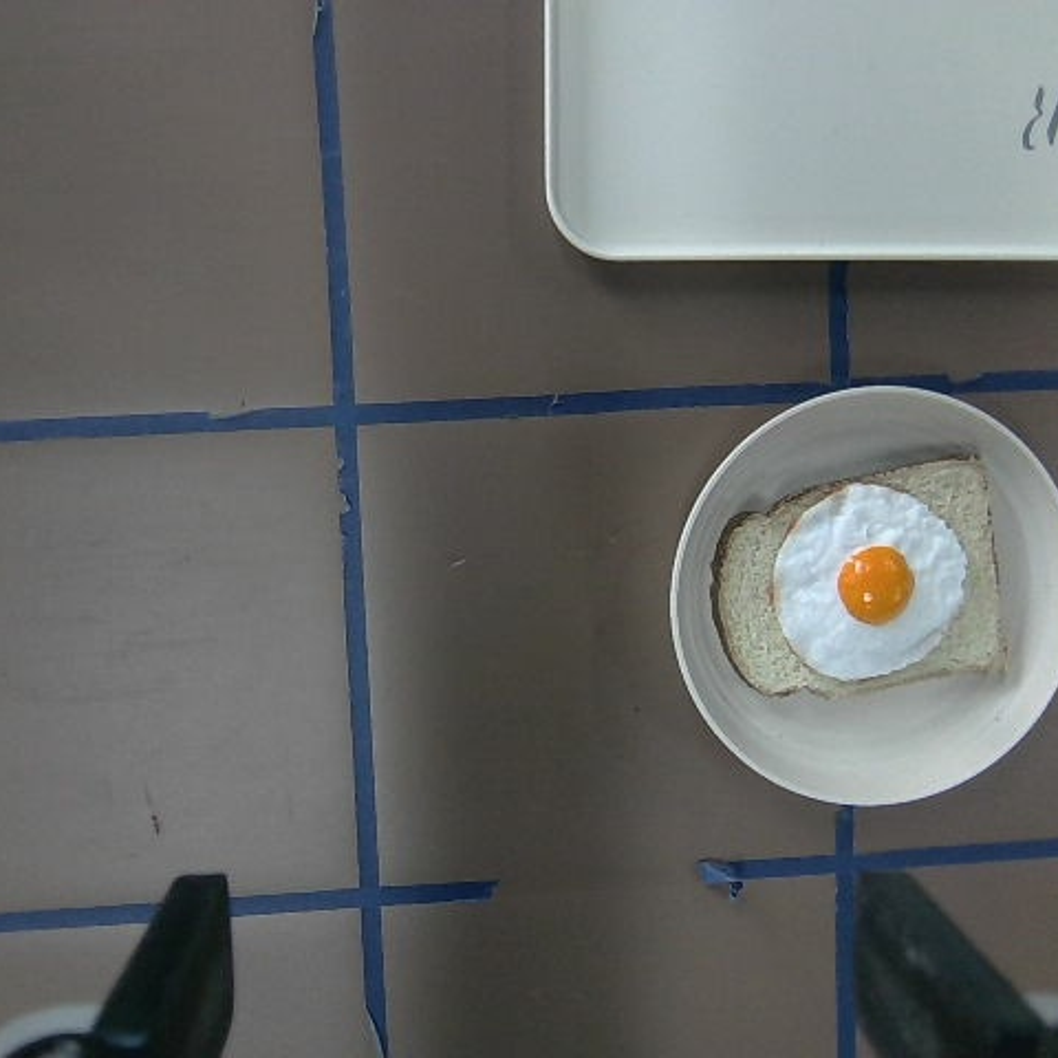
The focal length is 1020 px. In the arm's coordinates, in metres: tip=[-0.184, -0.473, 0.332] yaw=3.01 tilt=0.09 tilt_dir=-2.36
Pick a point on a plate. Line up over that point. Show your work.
Plate: at (900, 743)
Going straight down, the gripper lands at: (446, 622)
Offset right in the image ≈ 0.222 m
Offset up in the image ≈ -0.063 m
Image right, in the arm's axes = (cos(yaw), sin(yaw)) = (cos(3.01), sin(3.01)) = (-0.991, 0.131)
Image up, in the arm's axes = (-sin(yaw), cos(yaw)) = (-0.131, -0.991)
Move = offset right * image right + offset up * image up = 0.222 * (-0.991, 0.131) + (-0.063) * (-0.131, -0.991) = (-0.212, 0.092) m
Goal = tip + move = (-0.184, -0.473) + (-0.212, 0.092) = (-0.396, -0.381) m
Distance to move = sqrt((-0.212)^2 + 0.092^2) = 0.231 m
Already lined up (within 0.02 m)? 0.231 >= 0.02, so no
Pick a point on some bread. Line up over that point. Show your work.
Bread: at (955, 490)
Going straight down, the gripper lands at: (446, 622)
Offset right in the image ≈ 0.241 m
Offset up in the image ≈ 0.061 m
Image right, in the arm's axes = (cos(yaw), sin(yaw)) = (cos(3.01), sin(3.01)) = (-0.991, 0.131)
Image up, in the arm's axes = (-sin(yaw), cos(yaw)) = (-0.131, -0.991)
Move = offset right * image right + offset up * image up = 0.241 * (-0.991, 0.131) + 0.061 * (-0.131, -0.991) = (-0.247, -0.029) m
Goal = tip + move = (-0.184, -0.473) + (-0.247, -0.029) = (-0.431, -0.502) m
Distance to move = sqrt((-0.247)^2 + (-0.029)^2) = 0.249 m
Already lined up (within 0.02 m)? 0.249 >= 0.02, so no
